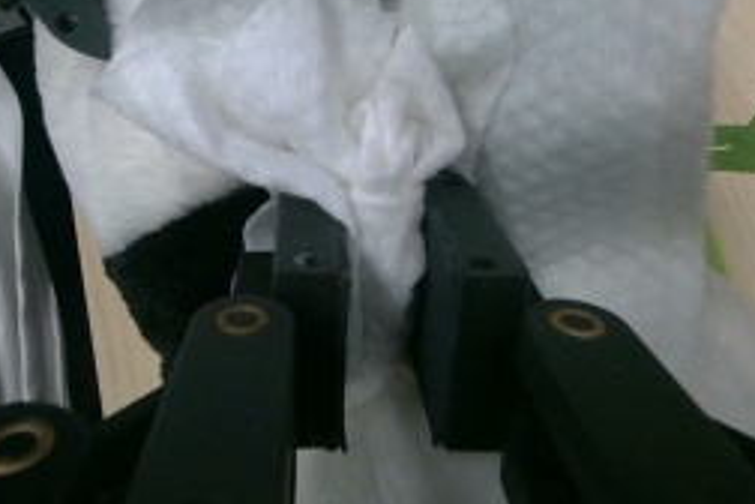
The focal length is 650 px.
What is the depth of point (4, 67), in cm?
36.2
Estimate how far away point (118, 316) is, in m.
0.220
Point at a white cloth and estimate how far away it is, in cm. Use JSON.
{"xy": [519, 70], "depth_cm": 8.9}
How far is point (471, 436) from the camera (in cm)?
7.8
